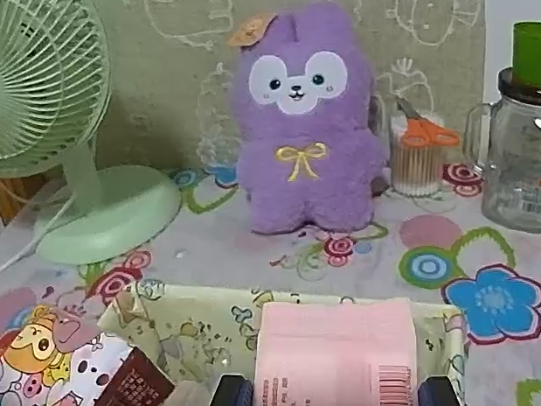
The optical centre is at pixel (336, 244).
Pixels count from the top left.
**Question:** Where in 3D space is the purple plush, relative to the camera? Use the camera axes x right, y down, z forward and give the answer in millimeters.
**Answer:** (-29, -149, 466)

